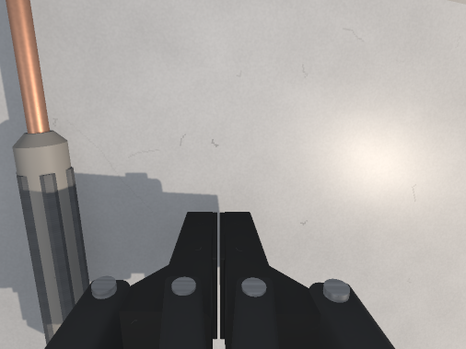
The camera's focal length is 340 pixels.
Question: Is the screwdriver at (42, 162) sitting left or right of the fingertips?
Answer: left

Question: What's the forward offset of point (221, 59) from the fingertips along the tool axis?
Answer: 1.4cm

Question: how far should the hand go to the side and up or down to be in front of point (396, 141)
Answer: 5.7cm right, 2.7cm up

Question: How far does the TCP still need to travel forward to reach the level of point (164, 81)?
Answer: 1.1cm

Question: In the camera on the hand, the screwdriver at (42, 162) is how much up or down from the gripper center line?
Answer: 3.0cm up

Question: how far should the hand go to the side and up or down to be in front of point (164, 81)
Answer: 1.6cm left, 4.7cm up

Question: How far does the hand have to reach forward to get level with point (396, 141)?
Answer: 2.0cm

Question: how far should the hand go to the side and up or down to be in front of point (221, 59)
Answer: 0.0cm right, 5.3cm up

